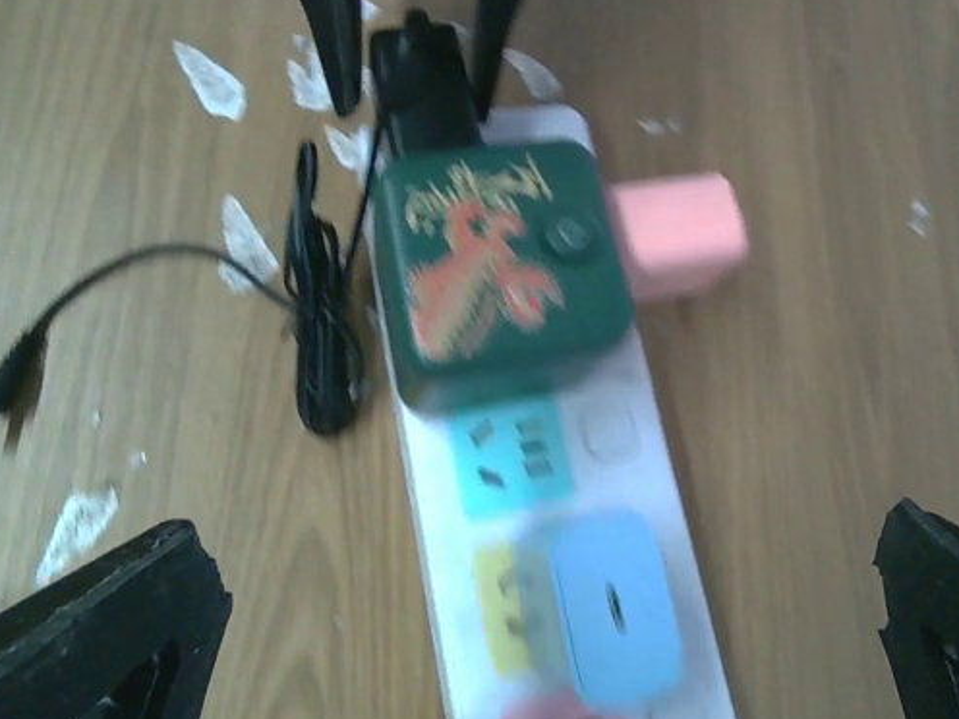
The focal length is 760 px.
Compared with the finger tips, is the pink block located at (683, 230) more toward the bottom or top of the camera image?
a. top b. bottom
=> a
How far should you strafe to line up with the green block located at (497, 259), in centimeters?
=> left 1.2 centimeters
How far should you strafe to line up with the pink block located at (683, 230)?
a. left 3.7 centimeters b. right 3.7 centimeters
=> b
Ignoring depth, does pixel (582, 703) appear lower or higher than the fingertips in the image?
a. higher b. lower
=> b
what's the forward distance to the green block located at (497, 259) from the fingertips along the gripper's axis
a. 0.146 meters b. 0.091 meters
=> b
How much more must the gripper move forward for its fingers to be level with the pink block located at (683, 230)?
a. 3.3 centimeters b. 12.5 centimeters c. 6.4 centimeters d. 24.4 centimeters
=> b
